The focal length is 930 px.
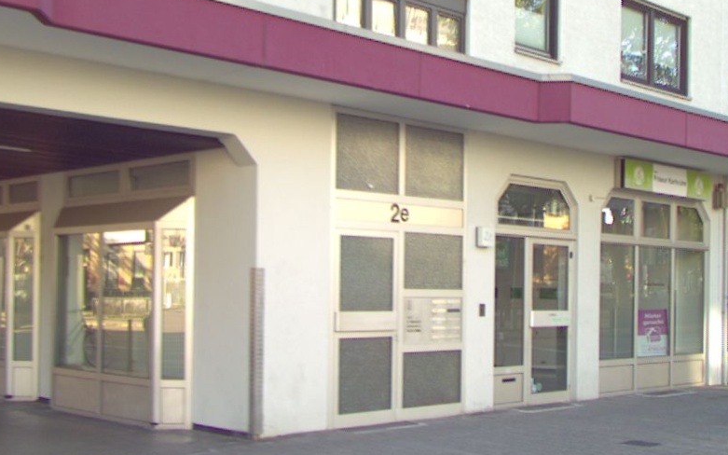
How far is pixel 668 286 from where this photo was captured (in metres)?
15.7

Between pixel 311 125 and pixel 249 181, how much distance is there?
0.92 m

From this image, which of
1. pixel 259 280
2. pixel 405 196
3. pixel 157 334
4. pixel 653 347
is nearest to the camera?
pixel 259 280

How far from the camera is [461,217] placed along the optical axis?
36.7 feet

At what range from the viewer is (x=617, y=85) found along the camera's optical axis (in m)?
11.3

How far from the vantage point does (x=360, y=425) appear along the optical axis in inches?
387

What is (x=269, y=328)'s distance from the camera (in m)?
9.26

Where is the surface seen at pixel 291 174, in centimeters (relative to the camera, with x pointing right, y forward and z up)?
(-75, 953, 51)

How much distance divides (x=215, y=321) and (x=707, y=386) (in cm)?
855

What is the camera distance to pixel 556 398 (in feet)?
40.8

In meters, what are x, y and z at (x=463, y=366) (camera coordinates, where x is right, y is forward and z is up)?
(1.21, 11.17, -1.62)

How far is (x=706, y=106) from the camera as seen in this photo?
1259cm

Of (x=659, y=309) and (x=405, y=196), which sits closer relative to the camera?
(x=405, y=196)

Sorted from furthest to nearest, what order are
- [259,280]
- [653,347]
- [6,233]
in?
[653,347] > [6,233] > [259,280]

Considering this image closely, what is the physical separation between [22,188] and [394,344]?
563cm

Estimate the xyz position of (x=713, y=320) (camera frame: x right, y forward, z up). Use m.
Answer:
(5.67, 15.19, -1.47)

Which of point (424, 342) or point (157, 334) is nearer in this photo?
point (157, 334)

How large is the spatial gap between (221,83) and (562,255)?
19.6 feet

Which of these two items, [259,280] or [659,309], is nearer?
[259,280]

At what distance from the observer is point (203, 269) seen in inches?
385

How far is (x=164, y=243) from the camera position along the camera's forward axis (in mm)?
9797

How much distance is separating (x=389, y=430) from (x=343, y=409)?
65 centimetres

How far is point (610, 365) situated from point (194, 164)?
22.4ft
